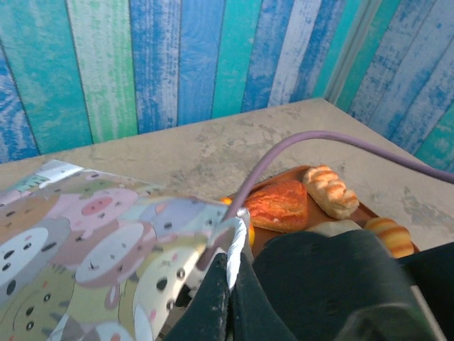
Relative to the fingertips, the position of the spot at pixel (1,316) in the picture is lower.
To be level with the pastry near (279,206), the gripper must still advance 12.1 inches.
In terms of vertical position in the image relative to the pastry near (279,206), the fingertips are further down.
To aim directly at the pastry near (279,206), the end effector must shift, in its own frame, down.
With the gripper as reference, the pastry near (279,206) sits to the right.
